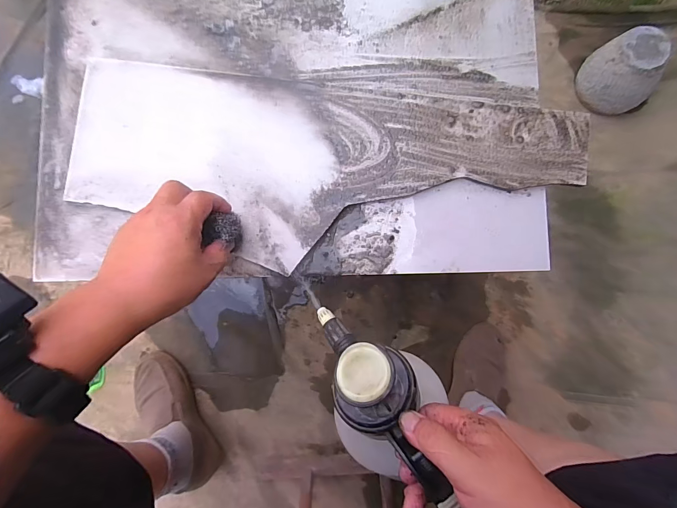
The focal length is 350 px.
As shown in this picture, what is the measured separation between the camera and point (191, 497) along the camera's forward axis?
27.27 inches

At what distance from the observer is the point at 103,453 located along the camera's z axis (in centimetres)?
32.3

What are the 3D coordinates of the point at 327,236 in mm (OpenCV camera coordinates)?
(-12, -20, 406)

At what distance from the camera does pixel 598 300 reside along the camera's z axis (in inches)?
26.25

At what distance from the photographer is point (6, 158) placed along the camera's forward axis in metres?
0.726

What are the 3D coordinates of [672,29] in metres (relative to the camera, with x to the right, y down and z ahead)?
(0.707, -0.474, 0.695)

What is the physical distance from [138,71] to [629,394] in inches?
38.58

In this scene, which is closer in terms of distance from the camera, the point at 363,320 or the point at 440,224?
the point at 440,224

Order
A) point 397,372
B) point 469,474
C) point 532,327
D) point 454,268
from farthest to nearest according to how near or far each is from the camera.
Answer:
point 532,327
point 454,268
point 397,372
point 469,474

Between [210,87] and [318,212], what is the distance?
196 mm

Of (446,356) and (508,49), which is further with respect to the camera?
(446,356)

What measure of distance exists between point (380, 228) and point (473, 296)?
376mm

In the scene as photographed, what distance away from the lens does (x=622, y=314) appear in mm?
663

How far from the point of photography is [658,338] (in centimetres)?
65.9

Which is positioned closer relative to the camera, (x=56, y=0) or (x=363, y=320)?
(x=56, y=0)

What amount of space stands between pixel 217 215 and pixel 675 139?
83.9 centimetres

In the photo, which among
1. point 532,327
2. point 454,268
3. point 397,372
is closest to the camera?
point 397,372

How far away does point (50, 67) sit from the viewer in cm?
43.3

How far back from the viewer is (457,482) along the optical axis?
9.01 inches

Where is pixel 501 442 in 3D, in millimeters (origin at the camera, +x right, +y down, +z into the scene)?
(114, 132, 238)

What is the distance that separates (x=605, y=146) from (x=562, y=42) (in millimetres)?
249

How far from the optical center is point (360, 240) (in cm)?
40.8

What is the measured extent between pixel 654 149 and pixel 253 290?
0.851m
